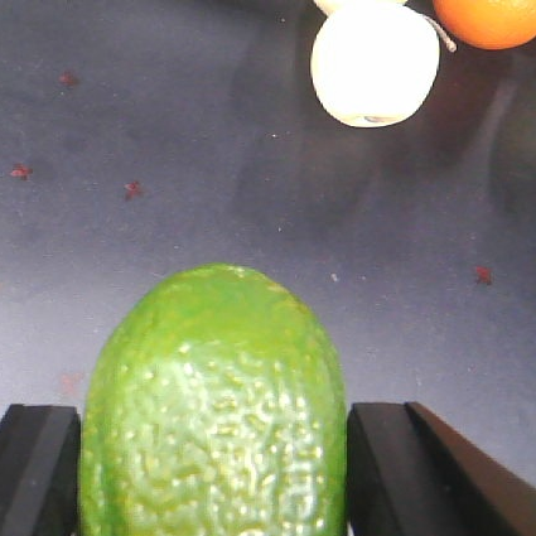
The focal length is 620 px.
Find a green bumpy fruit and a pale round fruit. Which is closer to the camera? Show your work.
Green bumpy fruit: at (212, 450), depth ≈ 9.5 cm
Pale round fruit: at (375, 49), depth ≈ 38.8 cm
Depths: 9.5 < 38.8
Answer: green bumpy fruit
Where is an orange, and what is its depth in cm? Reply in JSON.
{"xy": [487, 24], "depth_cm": 43.3}
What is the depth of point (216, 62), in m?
0.453
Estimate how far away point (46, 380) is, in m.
0.364
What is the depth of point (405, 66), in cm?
38.9
